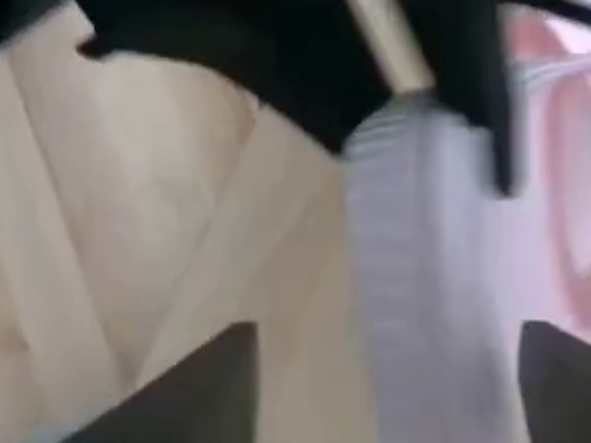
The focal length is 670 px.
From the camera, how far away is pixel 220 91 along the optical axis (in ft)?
1.501

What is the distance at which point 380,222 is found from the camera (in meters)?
0.111

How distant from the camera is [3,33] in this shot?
14.0 cm

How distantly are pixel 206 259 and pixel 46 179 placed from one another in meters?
0.126

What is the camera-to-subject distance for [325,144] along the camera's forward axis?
144 mm

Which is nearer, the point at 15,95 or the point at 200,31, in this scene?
the point at 200,31

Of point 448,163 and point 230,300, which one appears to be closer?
point 448,163

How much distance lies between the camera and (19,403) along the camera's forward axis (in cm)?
40.0

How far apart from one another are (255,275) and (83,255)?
12.7cm

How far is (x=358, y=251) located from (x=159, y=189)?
0.341 m

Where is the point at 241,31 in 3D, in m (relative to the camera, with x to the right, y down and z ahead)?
(-0.010, -0.036, 0.128)

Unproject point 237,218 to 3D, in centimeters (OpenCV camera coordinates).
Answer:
(-3.6, -0.2, 41.9)

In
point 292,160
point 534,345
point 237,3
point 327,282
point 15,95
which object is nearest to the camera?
point 534,345

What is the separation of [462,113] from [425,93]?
0.39 inches

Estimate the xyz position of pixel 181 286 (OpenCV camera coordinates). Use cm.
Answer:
(-6.8, 3.9, 40.5)

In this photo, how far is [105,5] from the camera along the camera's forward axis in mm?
128

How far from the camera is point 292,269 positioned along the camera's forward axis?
0.367m

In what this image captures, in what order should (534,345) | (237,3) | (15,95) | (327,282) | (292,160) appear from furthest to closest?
(15,95) → (292,160) → (327,282) → (237,3) → (534,345)

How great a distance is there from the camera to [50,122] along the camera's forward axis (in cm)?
45.9

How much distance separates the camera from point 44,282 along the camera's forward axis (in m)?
0.423

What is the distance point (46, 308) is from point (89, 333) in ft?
0.106
